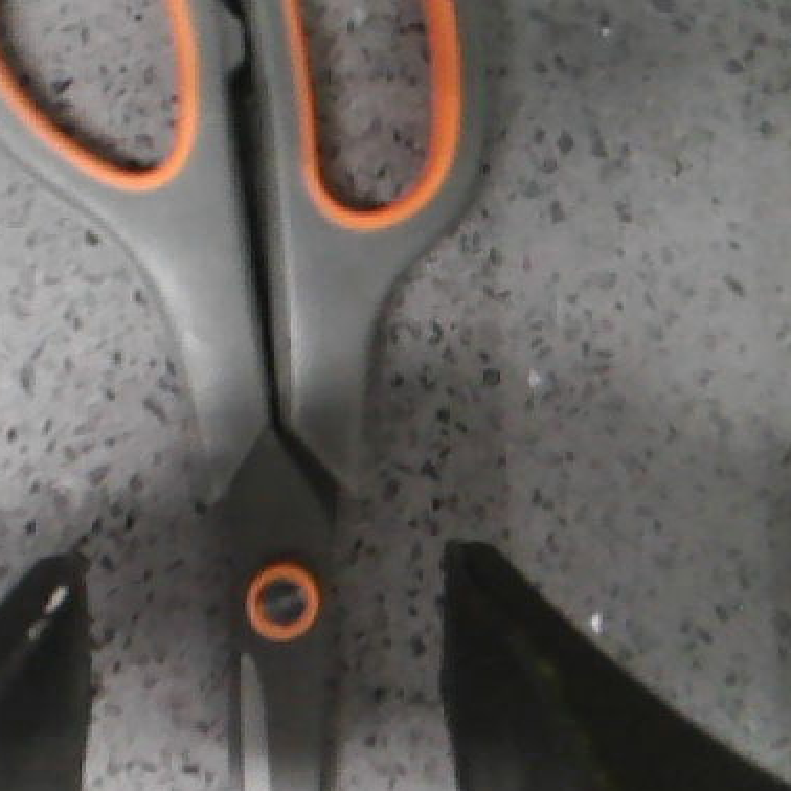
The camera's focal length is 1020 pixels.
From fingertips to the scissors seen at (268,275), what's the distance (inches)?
2.3 in away.
